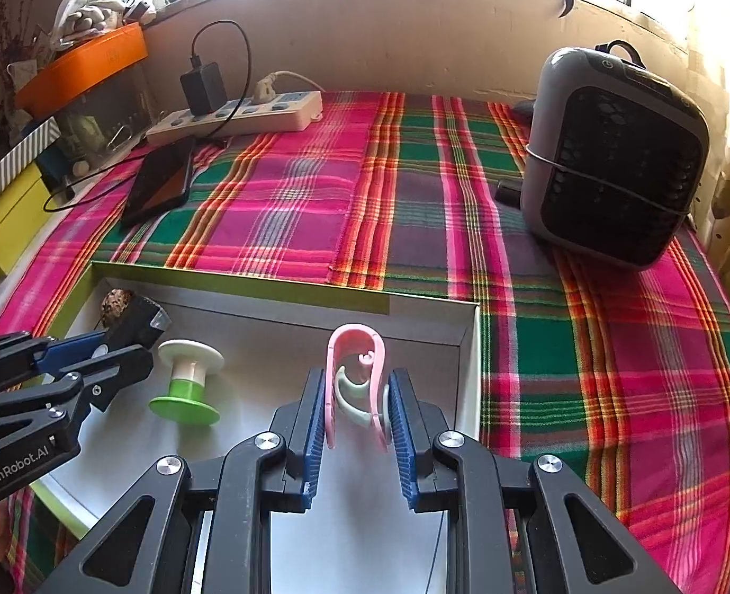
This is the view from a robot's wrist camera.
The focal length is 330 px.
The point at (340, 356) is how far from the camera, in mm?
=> 129mm
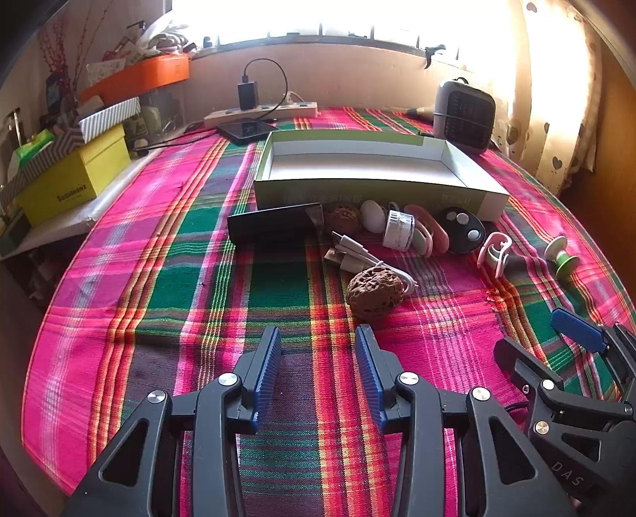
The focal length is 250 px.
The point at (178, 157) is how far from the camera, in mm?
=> 319mm
